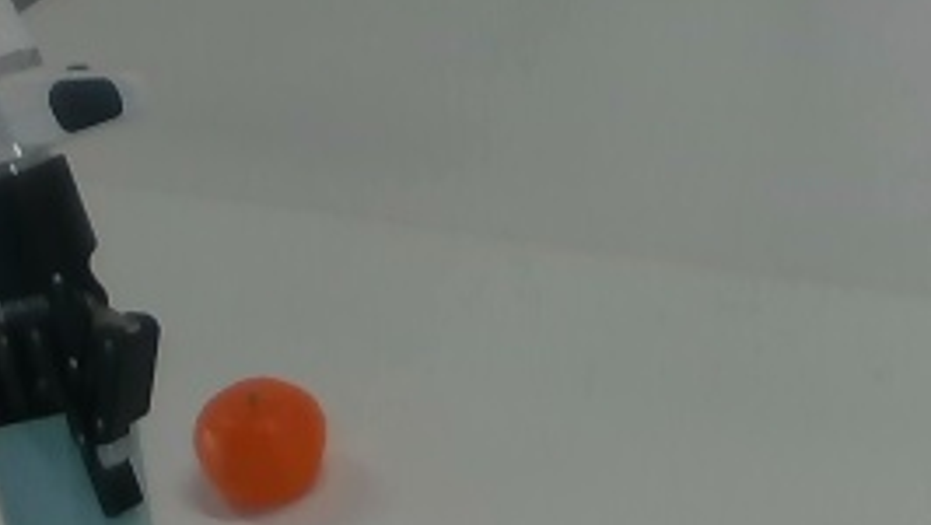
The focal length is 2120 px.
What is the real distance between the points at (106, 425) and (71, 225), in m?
0.097
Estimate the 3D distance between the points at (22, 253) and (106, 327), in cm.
5.2
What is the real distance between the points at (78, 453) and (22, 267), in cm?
10.4
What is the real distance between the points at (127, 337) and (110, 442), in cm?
6.7
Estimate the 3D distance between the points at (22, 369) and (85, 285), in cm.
5.9
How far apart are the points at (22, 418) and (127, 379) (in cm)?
8.2
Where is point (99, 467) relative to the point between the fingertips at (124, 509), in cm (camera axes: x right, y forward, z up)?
-0.9, -1.8, 2.2
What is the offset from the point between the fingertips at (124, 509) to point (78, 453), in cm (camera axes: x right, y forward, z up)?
-2.0, -1.3, 2.9
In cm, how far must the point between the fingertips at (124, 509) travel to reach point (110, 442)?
4.1
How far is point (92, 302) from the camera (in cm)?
101.4
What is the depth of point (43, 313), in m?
1.022
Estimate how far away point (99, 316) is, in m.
1.008
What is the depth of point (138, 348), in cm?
100.7
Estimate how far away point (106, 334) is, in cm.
99.8
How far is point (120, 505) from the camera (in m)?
1.049
